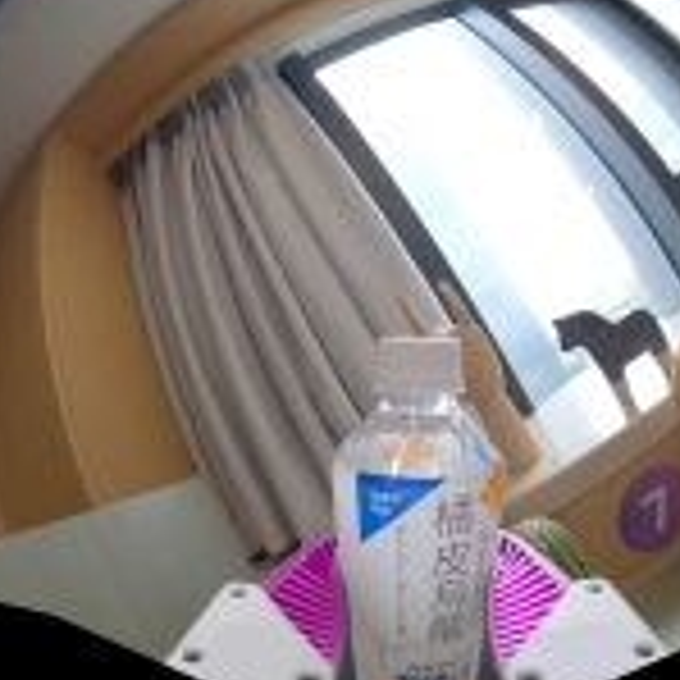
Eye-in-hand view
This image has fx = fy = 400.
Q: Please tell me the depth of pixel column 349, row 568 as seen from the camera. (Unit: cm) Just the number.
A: 10.5
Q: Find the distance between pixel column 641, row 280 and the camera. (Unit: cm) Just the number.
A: 92.2
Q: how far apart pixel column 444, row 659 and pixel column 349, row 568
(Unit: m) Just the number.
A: 0.048
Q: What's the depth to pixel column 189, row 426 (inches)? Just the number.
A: 35.0
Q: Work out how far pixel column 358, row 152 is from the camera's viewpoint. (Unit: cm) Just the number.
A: 103.8
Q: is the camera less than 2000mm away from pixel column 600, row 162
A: yes
